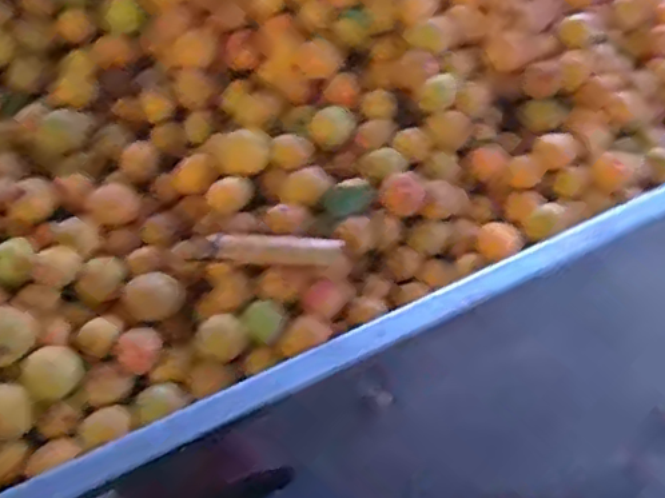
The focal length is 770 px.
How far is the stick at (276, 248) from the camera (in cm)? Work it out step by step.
Opposite edges: (211, 248), (344, 250)
Physical span ≈ 11.2 cm
Span in pixels = sqrt((344 - 211)^2 + (250 - 248)^2) = 133 px
Distance from the camera = focal length * physical span / span in pixels = 770 * 11.2 / 133 = 64.8 cm
